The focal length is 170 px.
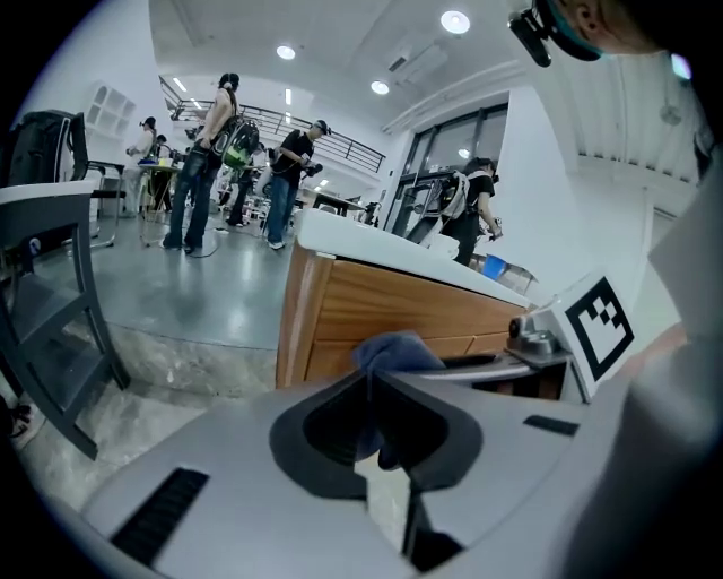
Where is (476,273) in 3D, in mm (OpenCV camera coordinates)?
(141, -20, 192)

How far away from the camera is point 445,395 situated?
0.066m

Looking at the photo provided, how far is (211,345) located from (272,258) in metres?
1.242

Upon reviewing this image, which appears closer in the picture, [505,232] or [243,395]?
[243,395]

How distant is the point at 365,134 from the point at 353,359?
6.655 meters

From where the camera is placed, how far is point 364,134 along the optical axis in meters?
4.408

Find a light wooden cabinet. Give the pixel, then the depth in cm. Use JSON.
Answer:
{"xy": [372, 312], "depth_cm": 14.6}

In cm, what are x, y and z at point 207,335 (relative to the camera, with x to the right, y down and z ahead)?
(-56.7, 16.8, 48.0)

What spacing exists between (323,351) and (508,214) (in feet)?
9.883

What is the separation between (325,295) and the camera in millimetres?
122

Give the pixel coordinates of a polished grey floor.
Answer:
(170,287)

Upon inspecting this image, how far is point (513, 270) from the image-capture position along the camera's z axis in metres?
1.627

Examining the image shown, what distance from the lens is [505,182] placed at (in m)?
1.940

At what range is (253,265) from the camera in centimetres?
122.5

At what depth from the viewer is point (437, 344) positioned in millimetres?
217

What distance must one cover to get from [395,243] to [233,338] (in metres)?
0.677

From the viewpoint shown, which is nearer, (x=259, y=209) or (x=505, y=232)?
(x=505, y=232)

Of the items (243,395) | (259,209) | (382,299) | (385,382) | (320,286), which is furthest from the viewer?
(259,209)

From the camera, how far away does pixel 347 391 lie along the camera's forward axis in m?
0.083
